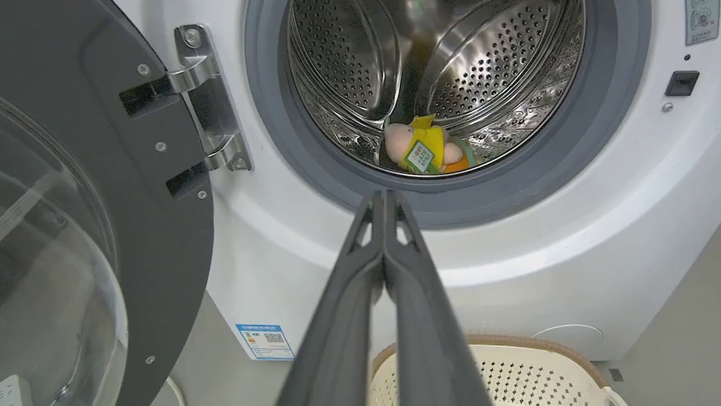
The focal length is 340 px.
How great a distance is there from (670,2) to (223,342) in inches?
29.66

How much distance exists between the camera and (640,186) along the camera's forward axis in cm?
33.1

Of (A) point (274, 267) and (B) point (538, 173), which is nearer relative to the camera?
(B) point (538, 173)

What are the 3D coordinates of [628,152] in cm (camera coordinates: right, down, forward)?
(26.4, -5.0, 31.7)

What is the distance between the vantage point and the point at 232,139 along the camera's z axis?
35.6 centimetres

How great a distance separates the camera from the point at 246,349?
569 millimetres

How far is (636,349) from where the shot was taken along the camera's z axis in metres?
0.545

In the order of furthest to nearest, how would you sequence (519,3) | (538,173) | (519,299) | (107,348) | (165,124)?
(519,3), (519,299), (538,173), (165,124), (107,348)

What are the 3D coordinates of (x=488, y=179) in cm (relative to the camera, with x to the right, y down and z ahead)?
(15.2, -2.8, 40.6)

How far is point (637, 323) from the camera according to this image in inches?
17.64

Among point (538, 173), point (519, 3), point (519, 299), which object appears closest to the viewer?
point (538, 173)

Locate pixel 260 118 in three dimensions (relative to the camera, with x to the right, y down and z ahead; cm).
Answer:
(-9.7, -8.3, 35.1)

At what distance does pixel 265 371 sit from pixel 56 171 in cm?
47.0

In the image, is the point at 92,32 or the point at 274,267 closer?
the point at 92,32

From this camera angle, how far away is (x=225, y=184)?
38.8 cm

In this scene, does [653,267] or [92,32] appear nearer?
[92,32]

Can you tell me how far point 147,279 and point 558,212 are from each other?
40.6 centimetres

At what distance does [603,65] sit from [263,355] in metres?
0.599

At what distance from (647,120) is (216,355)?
2.323 feet

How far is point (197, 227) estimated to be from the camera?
335mm

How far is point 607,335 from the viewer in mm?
470

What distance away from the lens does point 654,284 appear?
39.6 cm
